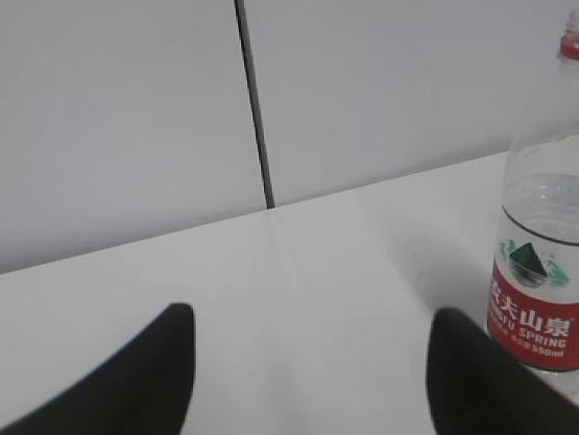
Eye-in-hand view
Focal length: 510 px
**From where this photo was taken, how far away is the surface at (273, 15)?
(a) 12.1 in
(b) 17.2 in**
b

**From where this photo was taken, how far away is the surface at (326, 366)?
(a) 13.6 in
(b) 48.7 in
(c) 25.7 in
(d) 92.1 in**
a

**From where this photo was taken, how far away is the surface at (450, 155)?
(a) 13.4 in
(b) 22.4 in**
b

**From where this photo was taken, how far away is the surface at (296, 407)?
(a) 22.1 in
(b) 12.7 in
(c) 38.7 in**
b

